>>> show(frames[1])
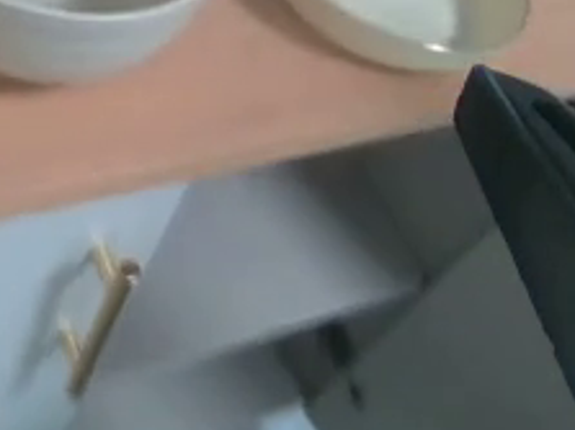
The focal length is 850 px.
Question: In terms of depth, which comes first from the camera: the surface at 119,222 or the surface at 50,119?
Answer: The surface at 50,119

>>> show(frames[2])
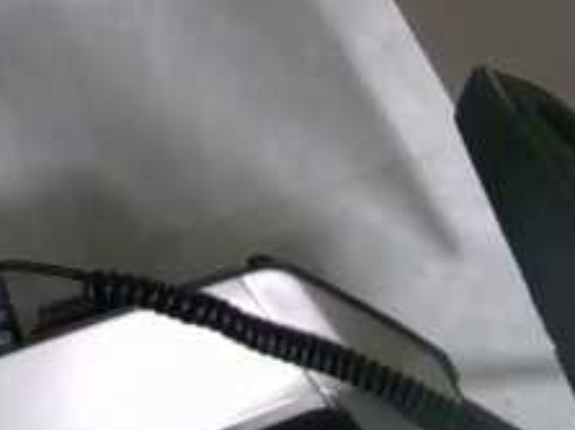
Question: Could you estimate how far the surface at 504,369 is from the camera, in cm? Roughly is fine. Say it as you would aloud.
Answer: Ninety centimetres

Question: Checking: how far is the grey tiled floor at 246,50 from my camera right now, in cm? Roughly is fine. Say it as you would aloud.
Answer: Eighty-two centimetres

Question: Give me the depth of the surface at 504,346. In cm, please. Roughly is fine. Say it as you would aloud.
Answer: Ninety-one centimetres

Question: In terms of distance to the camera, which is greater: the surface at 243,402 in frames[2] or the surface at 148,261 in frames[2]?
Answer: The surface at 148,261 in frames[2]

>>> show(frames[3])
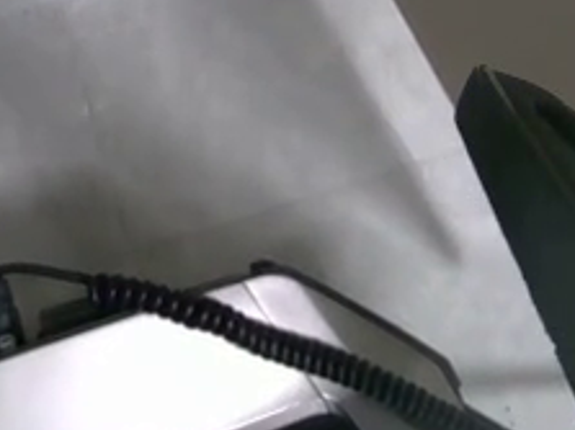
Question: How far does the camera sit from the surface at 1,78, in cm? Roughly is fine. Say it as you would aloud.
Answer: Seventy-one centimetres

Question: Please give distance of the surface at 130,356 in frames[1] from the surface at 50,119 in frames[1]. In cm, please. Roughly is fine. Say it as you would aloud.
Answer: Thirty-eight centimetres

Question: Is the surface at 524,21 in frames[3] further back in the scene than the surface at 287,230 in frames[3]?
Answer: No

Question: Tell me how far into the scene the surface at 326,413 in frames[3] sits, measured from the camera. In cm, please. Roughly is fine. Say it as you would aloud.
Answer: Fifty-six centimetres

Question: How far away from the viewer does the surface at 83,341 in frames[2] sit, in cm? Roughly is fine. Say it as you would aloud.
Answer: Fifty centimetres

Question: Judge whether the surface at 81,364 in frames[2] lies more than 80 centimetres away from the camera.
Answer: No

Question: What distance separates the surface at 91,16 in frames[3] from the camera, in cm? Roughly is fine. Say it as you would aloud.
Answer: Seventy-five centimetres

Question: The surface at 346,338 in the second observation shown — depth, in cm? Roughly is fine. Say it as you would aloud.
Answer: Fifty-six centimetres

